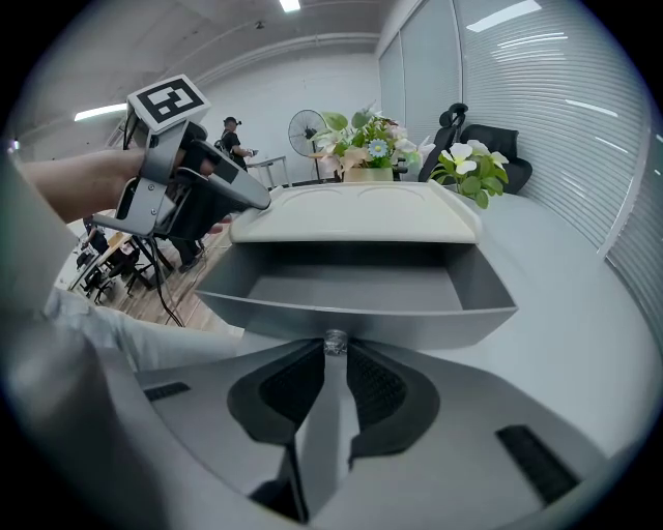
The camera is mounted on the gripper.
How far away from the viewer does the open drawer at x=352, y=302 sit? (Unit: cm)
15.0 cm.
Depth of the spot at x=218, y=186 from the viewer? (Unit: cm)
12.5 cm.
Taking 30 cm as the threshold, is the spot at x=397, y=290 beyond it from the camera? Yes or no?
No.
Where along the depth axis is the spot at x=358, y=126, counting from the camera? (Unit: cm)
24.5 cm.
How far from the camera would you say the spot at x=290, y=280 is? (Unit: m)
0.178 m.
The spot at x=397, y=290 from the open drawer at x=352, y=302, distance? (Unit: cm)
4.7 cm.
